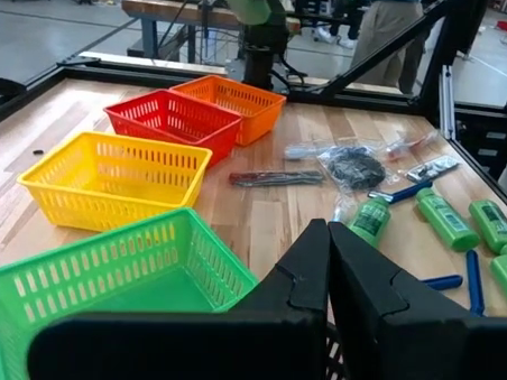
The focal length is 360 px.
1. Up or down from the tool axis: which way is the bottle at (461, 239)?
down
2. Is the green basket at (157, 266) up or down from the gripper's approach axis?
down
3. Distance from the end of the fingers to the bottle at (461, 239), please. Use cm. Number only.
35.4
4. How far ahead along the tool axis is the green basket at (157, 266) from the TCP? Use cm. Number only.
18.1
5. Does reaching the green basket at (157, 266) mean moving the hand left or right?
left
